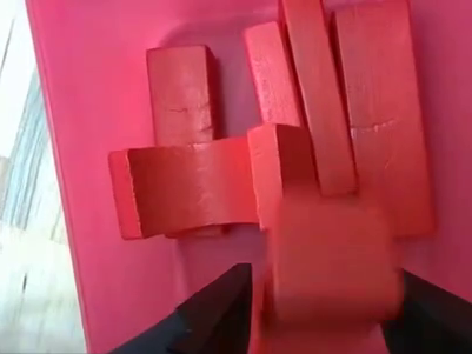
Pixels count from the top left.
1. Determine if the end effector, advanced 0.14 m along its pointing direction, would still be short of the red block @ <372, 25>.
no
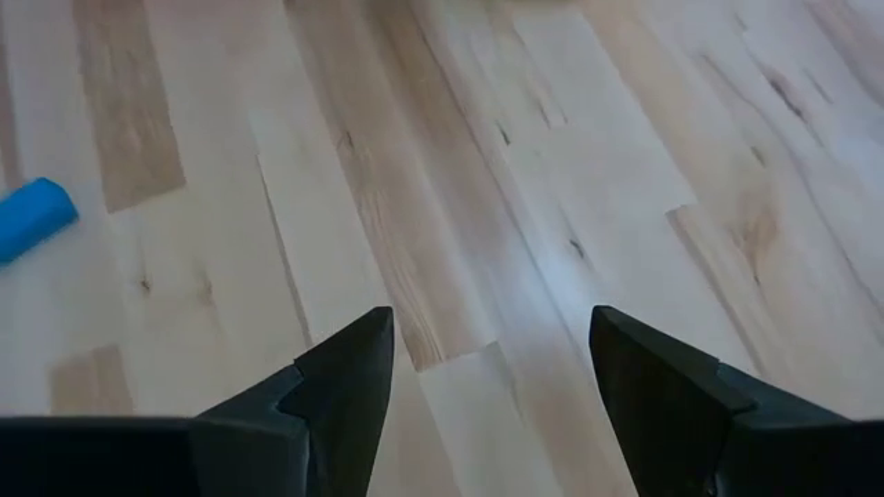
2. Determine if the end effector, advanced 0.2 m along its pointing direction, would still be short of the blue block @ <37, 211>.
no
